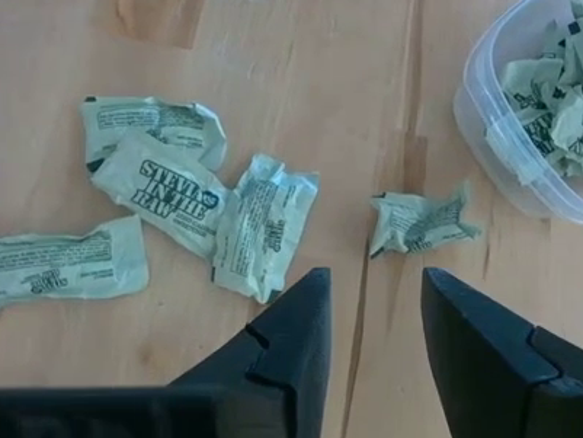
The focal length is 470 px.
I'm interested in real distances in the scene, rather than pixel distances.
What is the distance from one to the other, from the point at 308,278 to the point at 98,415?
2.55 inches

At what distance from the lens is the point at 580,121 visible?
18.8cm

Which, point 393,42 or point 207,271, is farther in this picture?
point 393,42

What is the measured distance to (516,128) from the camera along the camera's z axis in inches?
6.49

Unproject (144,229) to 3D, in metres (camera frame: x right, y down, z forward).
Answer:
(-0.056, 0.004, 0.190)

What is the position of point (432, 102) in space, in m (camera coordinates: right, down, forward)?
(0.066, -0.054, 0.214)

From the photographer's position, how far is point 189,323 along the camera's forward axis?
186 mm

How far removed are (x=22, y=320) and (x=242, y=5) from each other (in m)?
0.155

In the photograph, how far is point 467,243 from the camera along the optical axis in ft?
0.668

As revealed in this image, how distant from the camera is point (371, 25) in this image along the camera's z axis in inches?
8.59

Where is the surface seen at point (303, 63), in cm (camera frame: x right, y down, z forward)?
(0.6, -6.9, 21.1)

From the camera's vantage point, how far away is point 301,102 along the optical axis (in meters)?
0.207

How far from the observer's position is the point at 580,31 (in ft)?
0.653

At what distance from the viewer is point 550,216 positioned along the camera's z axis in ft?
0.684

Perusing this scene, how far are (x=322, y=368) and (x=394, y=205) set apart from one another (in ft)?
0.391

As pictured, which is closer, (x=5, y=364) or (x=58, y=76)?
(x=5, y=364)

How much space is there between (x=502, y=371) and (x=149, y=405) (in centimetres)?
5.1

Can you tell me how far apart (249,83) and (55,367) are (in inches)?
5.22

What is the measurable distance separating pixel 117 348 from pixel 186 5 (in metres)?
0.145

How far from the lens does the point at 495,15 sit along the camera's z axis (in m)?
0.227
